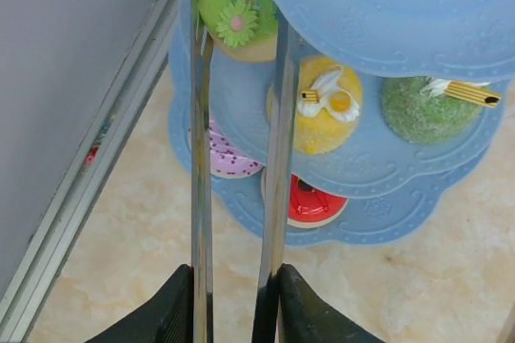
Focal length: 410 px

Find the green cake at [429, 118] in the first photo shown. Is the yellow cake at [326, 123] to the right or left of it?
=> left
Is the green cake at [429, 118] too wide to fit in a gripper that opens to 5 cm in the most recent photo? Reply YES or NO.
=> NO
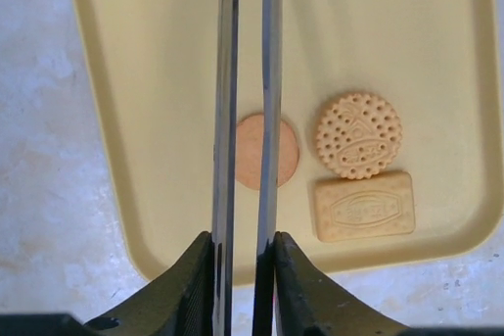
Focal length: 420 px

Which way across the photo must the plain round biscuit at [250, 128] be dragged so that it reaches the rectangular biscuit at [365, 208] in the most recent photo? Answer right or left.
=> right
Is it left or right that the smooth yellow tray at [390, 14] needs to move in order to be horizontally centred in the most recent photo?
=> left
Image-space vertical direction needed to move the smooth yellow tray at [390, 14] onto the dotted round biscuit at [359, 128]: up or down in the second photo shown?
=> down
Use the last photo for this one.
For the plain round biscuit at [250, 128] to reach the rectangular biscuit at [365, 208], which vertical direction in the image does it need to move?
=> down
